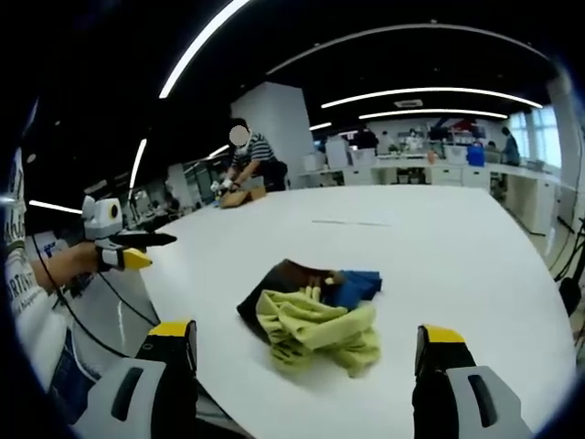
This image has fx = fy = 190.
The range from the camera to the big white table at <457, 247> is 0.33m.
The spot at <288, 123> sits 2.92m from the camera.
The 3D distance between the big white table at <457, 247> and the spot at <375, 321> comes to 0.28m.
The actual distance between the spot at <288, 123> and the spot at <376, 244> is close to 3.16m.
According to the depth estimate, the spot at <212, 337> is 0.26m from the camera.
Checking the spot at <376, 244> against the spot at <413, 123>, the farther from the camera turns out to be the spot at <413, 123>.
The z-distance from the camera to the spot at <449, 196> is 0.65m.
